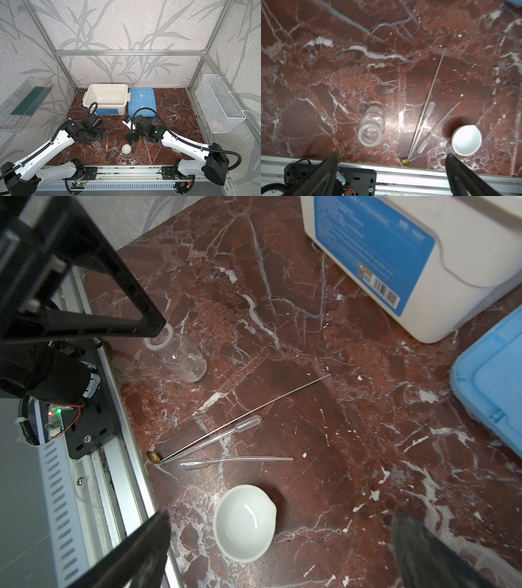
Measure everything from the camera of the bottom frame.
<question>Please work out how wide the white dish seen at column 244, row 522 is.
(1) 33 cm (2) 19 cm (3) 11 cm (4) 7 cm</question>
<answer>(4)</answer>
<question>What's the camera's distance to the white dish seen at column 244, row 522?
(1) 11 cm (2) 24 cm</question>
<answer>(2)</answer>
